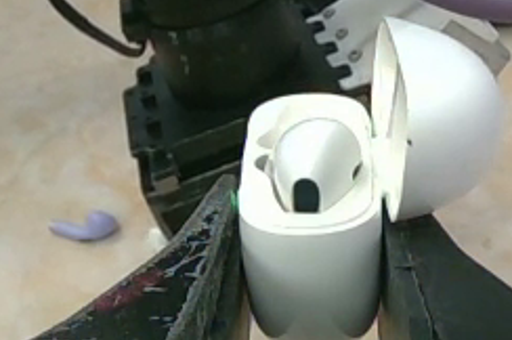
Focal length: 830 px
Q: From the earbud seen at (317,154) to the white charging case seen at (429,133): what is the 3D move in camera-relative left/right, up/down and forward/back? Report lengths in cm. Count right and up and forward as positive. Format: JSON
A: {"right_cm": 1.5, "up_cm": 0.3, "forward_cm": -0.6}
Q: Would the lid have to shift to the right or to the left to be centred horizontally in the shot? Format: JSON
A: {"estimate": "left"}
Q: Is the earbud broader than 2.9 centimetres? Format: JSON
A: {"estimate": false}
